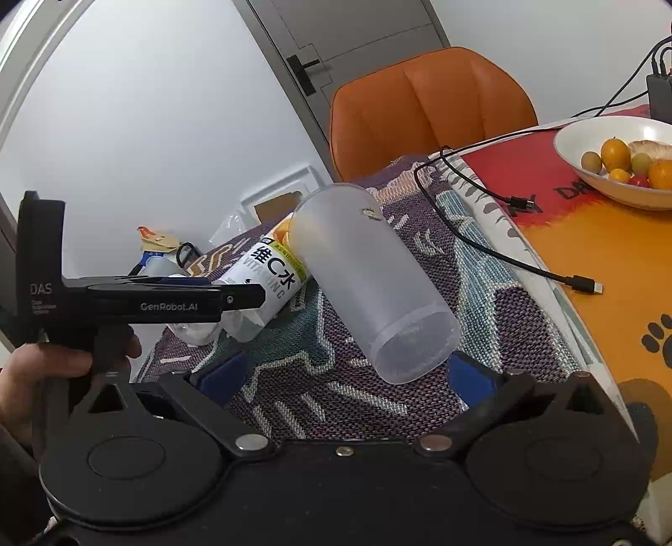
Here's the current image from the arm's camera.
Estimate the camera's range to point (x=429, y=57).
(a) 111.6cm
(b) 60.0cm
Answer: (b) 60.0cm
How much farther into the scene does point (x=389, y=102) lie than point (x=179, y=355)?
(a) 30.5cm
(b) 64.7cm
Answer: (a) 30.5cm
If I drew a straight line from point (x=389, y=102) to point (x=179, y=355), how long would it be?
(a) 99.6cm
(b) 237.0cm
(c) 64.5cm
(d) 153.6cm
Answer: (c) 64.5cm
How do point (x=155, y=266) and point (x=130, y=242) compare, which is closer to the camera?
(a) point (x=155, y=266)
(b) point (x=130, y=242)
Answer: (a) point (x=155, y=266)
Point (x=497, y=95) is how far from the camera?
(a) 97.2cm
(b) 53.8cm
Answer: (b) 53.8cm
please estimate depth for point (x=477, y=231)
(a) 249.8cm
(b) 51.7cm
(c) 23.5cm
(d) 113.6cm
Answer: (c) 23.5cm
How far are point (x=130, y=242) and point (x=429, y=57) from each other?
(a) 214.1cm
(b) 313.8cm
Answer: (a) 214.1cm
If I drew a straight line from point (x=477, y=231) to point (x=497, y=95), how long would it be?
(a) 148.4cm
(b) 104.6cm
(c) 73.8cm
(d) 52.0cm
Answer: (d) 52.0cm
